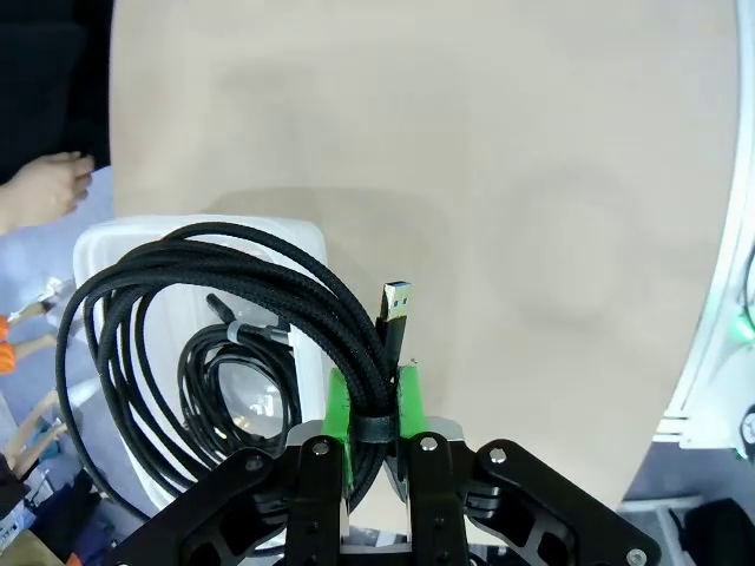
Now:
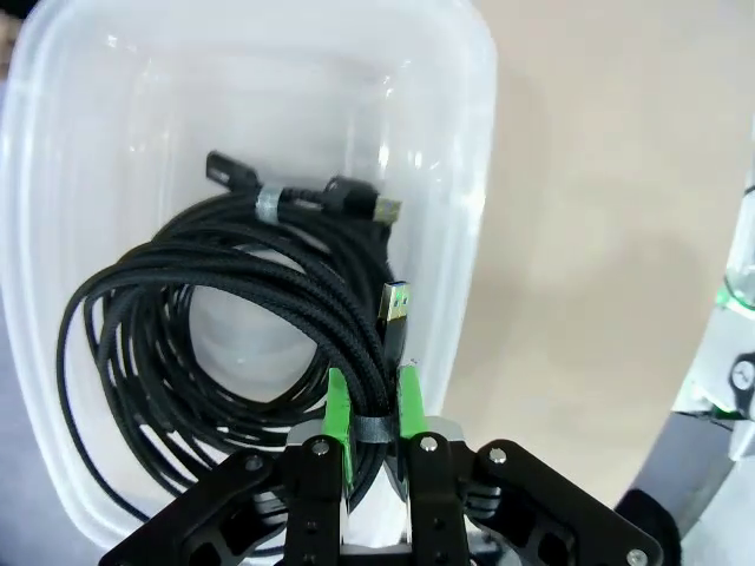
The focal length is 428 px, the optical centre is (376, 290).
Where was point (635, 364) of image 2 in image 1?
[584, 426]
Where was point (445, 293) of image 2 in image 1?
[306, 404]
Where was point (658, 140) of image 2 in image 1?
[582, 228]
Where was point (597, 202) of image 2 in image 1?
[512, 296]
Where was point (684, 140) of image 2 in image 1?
[619, 220]
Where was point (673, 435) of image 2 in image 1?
out of view
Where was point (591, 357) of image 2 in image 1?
[531, 420]
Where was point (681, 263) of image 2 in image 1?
[626, 338]
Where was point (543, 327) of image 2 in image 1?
[475, 396]
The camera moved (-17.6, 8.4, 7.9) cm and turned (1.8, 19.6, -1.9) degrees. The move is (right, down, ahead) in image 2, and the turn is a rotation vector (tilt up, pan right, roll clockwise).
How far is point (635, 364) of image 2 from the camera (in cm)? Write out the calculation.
Same point in image 1: (584, 426)
Lens distortion: too large to triangulate
Estimated depth ≈ 34.4 cm
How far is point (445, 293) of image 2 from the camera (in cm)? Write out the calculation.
Same point in image 1: (306, 404)
Lens distortion: small
With the camera's turn undone = (306, 404) rotated by (-1.8, -19.6, 1.9) degrees = (133, 429)
Disparity in x = 133 − 445 = -312 px
Pixels from centre = 133 − 376 = -243 px
Depth = (focal length × move right − pixels from centre × move ahead) ÷ disparity = (428 × (-17.6) − (-243) × 7.9) ÷ (-312) = (-7532.8 − (-1919.7)) ÷ (-312) = -5613.1 ÷ (-312) = 18.0 cm
